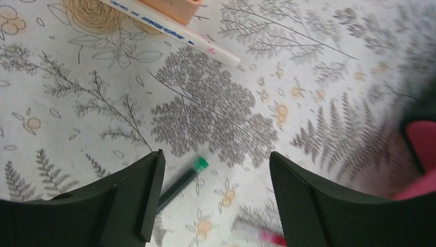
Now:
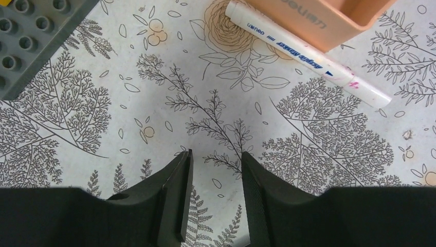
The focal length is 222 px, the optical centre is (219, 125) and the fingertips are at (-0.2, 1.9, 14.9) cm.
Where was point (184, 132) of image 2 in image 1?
[73, 116]
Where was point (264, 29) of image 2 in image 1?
[126, 5]
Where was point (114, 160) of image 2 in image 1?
[1, 159]
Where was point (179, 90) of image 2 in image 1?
[57, 77]
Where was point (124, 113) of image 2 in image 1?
out of view
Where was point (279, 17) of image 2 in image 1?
out of view
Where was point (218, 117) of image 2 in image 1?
[104, 95]
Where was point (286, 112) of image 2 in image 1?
[165, 81]
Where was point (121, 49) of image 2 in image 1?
out of view
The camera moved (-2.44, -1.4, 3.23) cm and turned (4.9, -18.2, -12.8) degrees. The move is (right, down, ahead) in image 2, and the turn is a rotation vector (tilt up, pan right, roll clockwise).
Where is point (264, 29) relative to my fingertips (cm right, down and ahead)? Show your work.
Same point in image 1: (126, 5)
Lens distortion: small
Without the rotation = (126, 5) rotated by (-4.9, 18.2, 12.8) degrees = (226, 26)
Shift in x = 226 - 264 = -38 px
Pixels from centre = 226 - 219 = 7 px
Depth = (focal length * move right - pixels from centre * move ahead) / shift = (222 * (-2.44) - 7 * 3.23) / (-38) = (-541.68 - 22.61) / (-38) = -564.29 / (-38) = 14.8 cm
Right of the camera = (x - centre x) * depth / focal length = (264 - 219) * 14.8 / 222 = 3.0 cm
Down from the camera = (y - centre y) * depth / focal length = (29 - 125) * 14.8 / 222 = -6.4 cm
Offset = (right, down, depth) - fingertips = (3.0, -6.4, 14.8) - (-0.2, 1.9, 14.9) = (3.2, -8.3, -0.1) cm
Would closing now pinch that exact spot? no
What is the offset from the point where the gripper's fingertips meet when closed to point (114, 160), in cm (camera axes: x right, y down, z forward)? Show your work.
Same point in image 1: (1, 159)
Lens distortion: small
Without the rotation = (1, 159) rotated by (-4.9, 18.2, 12.8) degrees = (105, 137)
Shift in y = 137 - 160 = -23 px
Pixels from centre = 137 - 125 = 12 px
Depth = (focal length * move down - pixels from centre * move ahead) / shift = (222 * (-1.4) - 12 * 3.23) / (-23) = (-310.8 - 38.76) / (-23) = -349.56 / (-23) = 15.2 cm
Right of the camera = (x - centre x) * depth / focal length = (114 - 219) * 15.2 / 222 = -7.2 cm
Down from the camera = (y - centre y) * depth / focal length = (160 - 125) * 15.2 / 222 = 2.4 cm
Offset = (right, down, depth) - fingertips = (-7.2, 2.4, 15.2) - (-0.2, 1.9, 14.9) = (-7.0, 0.5, 0.3) cm
Would closing now pinch that exact spot? no
